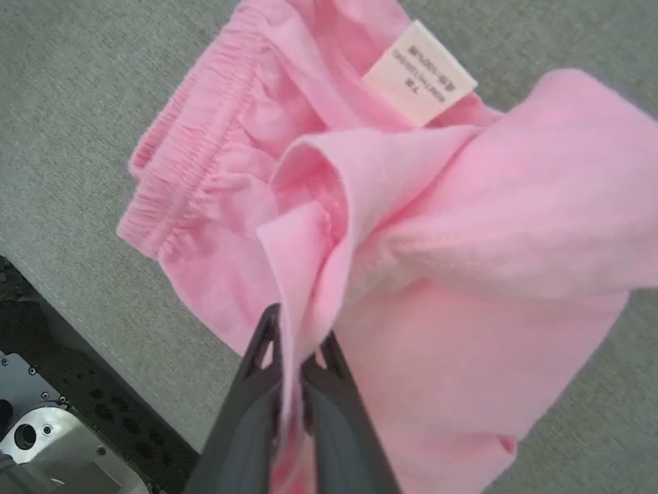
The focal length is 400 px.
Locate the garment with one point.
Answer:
[467,240]

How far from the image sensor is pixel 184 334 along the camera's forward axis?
182 millimetres

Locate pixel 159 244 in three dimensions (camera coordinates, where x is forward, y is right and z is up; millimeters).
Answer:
(163, -70, 1)

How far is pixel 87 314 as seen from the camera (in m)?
0.19

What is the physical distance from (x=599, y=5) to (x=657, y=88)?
1.59 inches

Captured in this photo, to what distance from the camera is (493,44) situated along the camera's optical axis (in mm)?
168

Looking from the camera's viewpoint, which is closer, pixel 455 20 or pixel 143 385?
pixel 455 20

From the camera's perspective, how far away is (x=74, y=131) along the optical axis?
18.1 centimetres

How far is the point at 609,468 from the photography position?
0.17 meters

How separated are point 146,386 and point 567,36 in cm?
24.1

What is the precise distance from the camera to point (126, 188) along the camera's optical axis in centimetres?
17.9

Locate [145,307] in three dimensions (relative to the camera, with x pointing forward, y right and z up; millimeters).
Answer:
(183, -87, -29)

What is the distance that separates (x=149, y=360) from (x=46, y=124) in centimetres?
12.4

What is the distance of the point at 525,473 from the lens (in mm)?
172

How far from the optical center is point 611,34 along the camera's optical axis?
0.556 ft

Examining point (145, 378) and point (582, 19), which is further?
point (145, 378)
